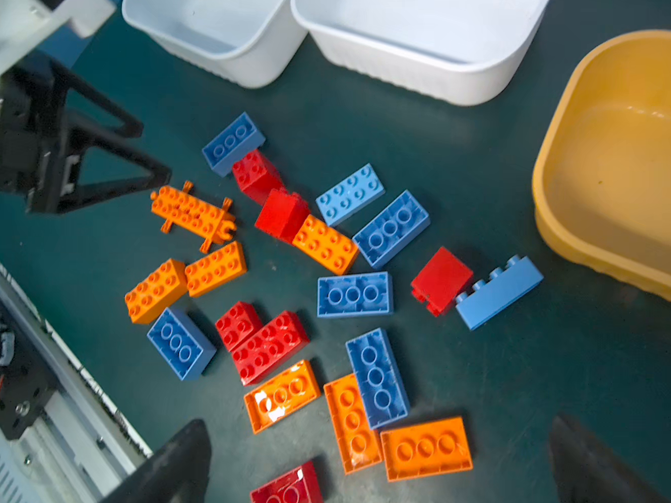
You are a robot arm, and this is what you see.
* **TCP correction for the white rounded plastic tub at x=432, y=26:** 7 centimeters to the right; 13 centimeters up.
* **claw tip to the light blue brick at x=181, y=343 distance:** 30 centimeters.
